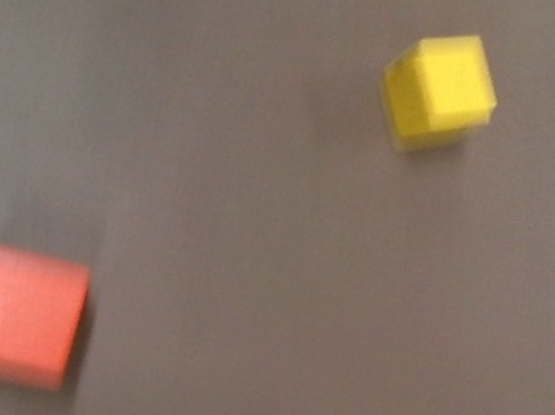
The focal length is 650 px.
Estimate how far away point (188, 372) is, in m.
0.356
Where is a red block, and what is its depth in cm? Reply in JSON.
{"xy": [24, 304], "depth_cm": 29.3}
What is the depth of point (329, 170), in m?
0.408
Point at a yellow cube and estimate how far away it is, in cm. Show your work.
Pixel: (437, 85)
Edge pixels: (386, 102), (488, 78)
Size in pixels = sqrt((488 - 386)**2 + (102 - 78)**2) = 105 px
Real size ~ 6.6 cm
Distance = focal length * real size / size in pixels = 650 * 6.6 / 105 = 40.9 cm
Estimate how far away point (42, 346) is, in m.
0.293
